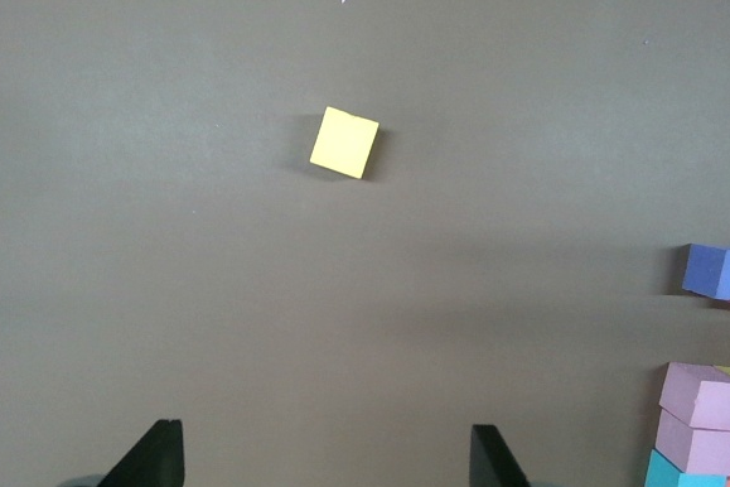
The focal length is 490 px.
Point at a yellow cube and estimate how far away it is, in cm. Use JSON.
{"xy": [347, 134], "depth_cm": 52.9}
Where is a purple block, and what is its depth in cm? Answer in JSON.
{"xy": [700, 393], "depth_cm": 59.1}
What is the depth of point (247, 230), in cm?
60.3
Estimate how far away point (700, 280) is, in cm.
59.5
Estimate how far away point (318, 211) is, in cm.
60.1
